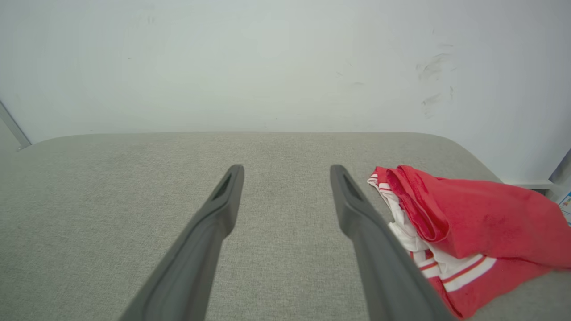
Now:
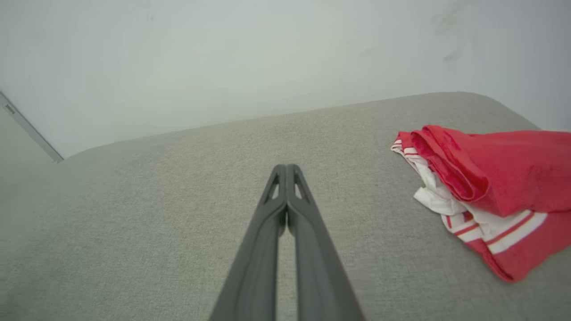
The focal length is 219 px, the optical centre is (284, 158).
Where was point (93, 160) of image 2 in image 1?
[66, 151]
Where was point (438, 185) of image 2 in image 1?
[406, 222]
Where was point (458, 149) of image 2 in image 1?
[426, 191]
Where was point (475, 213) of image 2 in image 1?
[435, 252]
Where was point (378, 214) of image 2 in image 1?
[350, 243]
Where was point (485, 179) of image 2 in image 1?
[446, 223]
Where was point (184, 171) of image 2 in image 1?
[164, 177]
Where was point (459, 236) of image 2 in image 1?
[420, 272]
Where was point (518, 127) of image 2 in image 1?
[480, 176]
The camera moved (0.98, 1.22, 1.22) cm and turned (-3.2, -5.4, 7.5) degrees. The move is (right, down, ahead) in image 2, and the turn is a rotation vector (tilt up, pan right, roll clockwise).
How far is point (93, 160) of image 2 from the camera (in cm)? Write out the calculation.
Match in image 1: (66, 151)
Lens distortion: too large to triangulate
Depth by eye ≈ 51.4 cm
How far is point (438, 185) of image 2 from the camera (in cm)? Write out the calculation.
Match in image 1: (406, 222)
Lens distortion: small
Without the rotation = (406, 222) rotated by (3.2, 5.4, -7.5) degrees = (440, 194)
Shift in y = 194 − 185 = 9 px, too small to triangulate
Depth by eye ≈ 24.4 cm
